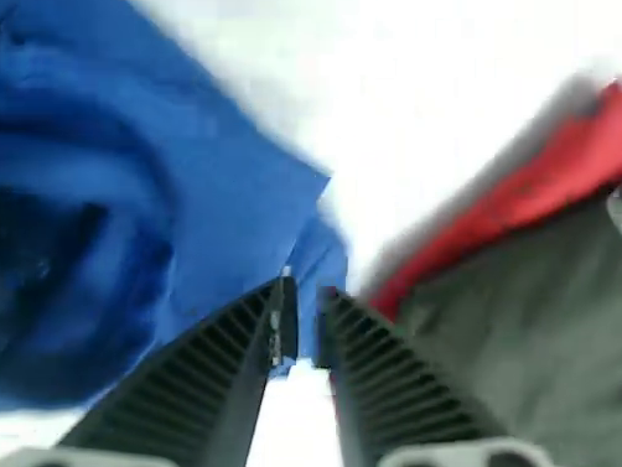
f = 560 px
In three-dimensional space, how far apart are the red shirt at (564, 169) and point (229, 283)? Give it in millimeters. 116 millimeters
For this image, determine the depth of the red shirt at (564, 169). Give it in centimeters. 18.1 centimeters
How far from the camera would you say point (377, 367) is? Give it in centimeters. 10.1 centimeters
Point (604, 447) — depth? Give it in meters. 0.203 meters
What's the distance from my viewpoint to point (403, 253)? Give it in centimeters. 20.6 centimeters
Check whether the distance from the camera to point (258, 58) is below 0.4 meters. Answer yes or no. Yes
